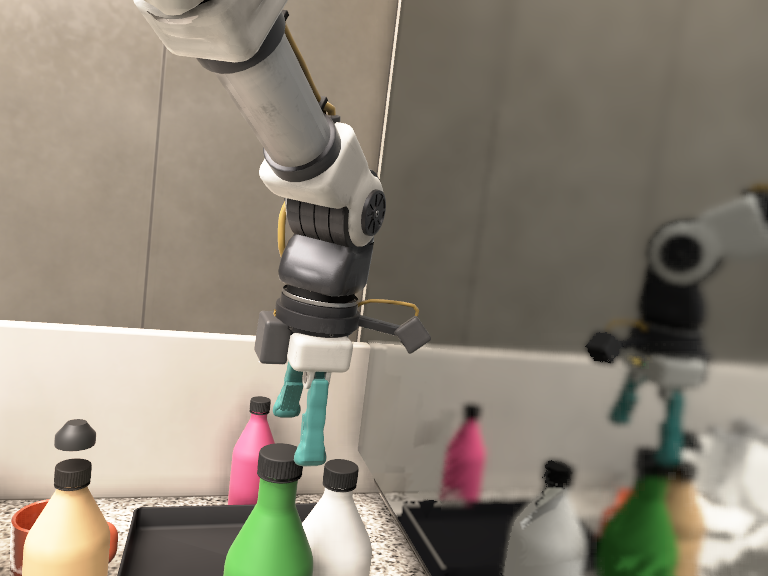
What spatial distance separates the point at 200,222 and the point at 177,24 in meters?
1.075

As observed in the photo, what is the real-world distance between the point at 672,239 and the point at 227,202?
3.630ft

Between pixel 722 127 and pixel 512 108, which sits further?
pixel 512 108

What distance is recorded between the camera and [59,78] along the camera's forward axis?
118.3 centimetres

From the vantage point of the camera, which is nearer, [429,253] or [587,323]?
[587,323]

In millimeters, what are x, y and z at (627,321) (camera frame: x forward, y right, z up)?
(384, 162, -22)

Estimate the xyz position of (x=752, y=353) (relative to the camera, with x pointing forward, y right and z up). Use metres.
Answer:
(0.295, 0.189, -0.034)

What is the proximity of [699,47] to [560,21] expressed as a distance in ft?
0.571

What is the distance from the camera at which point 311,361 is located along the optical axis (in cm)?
44.7

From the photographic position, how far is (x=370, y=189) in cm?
43.7

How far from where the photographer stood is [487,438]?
21.71 inches

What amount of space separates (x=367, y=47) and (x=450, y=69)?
2.293ft

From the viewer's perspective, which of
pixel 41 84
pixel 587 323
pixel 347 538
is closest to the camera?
pixel 587 323

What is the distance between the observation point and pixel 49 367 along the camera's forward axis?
0.823 meters

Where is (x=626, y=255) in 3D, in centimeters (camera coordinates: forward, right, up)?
(39.1, 16.4, 2.2)

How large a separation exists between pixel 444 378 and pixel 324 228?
0.954 ft

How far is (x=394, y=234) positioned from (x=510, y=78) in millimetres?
355

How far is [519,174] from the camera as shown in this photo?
1.763ft

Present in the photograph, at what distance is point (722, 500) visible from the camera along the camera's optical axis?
0.304m

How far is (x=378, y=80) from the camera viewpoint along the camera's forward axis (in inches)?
53.84

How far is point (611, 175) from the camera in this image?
41.3 centimetres

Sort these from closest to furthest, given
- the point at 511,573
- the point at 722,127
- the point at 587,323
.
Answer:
the point at 722,127 → the point at 587,323 → the point at 511,573

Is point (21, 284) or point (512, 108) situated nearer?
point (512, 108)
